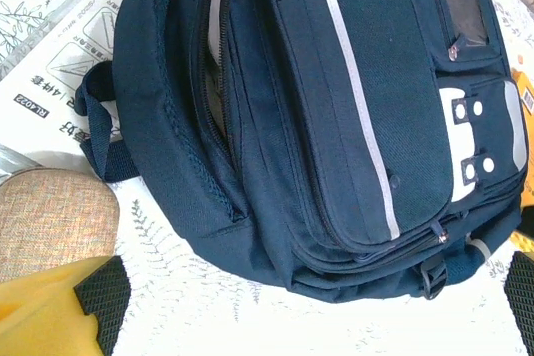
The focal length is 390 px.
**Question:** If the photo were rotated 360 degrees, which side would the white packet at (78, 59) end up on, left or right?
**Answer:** left

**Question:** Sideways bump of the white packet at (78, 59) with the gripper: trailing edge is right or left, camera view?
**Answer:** right

